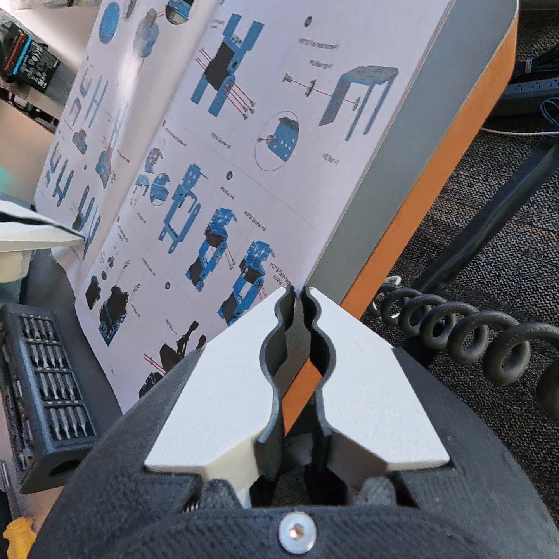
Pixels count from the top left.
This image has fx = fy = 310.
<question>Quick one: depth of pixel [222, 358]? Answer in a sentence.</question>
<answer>Pixel [222, 358] sits about 9.2 cm away.</answer>
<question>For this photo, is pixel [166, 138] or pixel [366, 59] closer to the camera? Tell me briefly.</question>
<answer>Should be pixel [366, 59].</answer>
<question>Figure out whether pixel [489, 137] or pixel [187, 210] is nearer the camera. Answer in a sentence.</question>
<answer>Pixel [187, 210] is closer to the camera.</answer>
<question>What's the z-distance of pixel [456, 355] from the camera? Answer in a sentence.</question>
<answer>The camera is 20.0 cm from pixel [456, 355].</answer>
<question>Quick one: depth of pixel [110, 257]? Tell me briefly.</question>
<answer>28.0 cm, roughly.</answer>
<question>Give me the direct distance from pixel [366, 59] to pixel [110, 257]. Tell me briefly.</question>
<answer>Looks like 23.6 cm.</answer>
